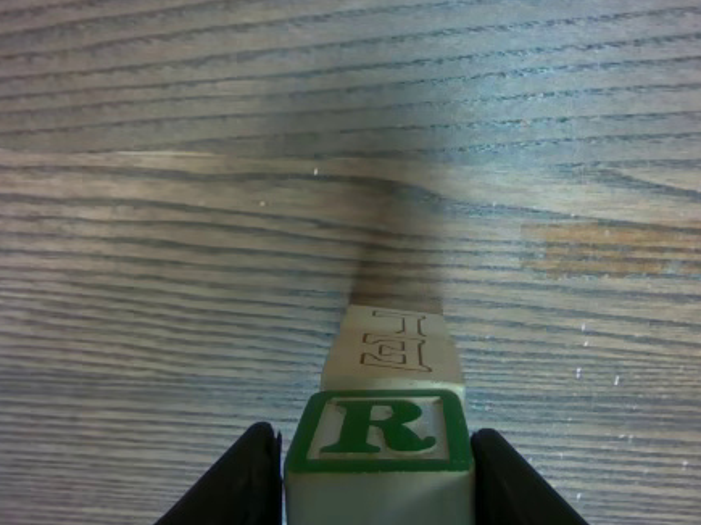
Operator: How far off is the spot at pixel (677,490) from whoever took this picture? Measure in meters. Just the number.
Robot: 0.167
Operator: Quick sanity check: the spot at pixel (226,0) more than 0.24 m out from the camera? Write 1 for yes and 0 for no.
Robot: 0
Operator: Depth of the spot at pixel (16,71) from the viewer? Measure in meters. Just the number.
Robot: 0.163
Operator: What's the distance to the spot at pixel (102,390) from the camera position? Measure in meters. Just the number.
Robot: 0.180
Operator: Which is further off, the spot at pixel (257,194) or the spot at pixel (286,480)?
Robot: spot at pixel (257,194)
